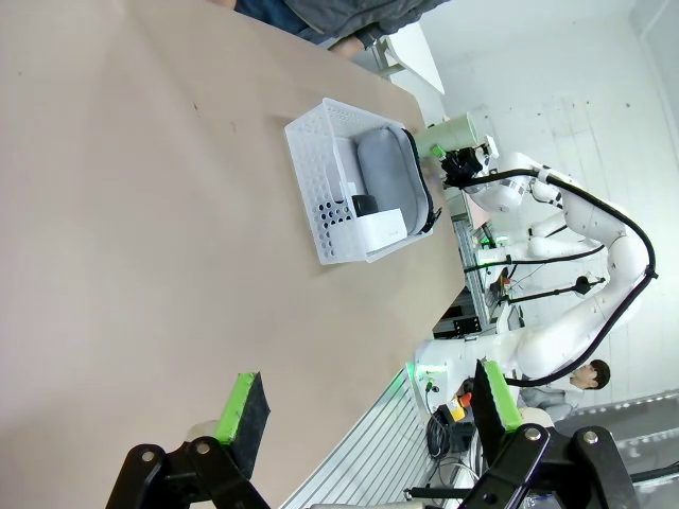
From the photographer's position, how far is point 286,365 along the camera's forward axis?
415 millimetres

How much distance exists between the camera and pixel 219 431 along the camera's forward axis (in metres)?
0.10

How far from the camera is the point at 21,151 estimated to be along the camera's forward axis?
0.674ft

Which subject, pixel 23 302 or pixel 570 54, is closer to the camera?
pixel 23 302

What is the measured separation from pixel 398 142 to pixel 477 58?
8.435ft

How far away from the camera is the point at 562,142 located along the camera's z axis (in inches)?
95.92

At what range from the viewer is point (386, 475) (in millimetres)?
807

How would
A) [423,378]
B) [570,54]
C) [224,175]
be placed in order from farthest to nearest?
[570,54] > [423,378] > [224,175]

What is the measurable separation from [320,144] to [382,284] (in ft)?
0.90

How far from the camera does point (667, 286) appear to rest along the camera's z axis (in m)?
2.20

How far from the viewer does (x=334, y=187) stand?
463 mm

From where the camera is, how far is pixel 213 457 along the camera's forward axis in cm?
8.8

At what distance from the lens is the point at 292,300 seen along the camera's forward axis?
0.45 metres

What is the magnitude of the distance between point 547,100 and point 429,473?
2.65 meters

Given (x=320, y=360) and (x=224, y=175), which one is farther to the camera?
(x=320, y=360)

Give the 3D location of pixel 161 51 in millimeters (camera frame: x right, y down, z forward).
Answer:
(-184, -216, 328)

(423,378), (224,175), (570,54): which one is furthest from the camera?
(570,54)

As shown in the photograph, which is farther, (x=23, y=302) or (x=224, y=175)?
(x=224, y=175)

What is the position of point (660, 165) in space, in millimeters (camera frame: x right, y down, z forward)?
(2370, -696, 2064)

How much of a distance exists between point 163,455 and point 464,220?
193.8 centimetres

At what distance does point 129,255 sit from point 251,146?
0.682 feet

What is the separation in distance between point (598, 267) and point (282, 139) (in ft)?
8.93

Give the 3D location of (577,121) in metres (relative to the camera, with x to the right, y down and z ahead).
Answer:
(1.762, -1.026, 2.335)
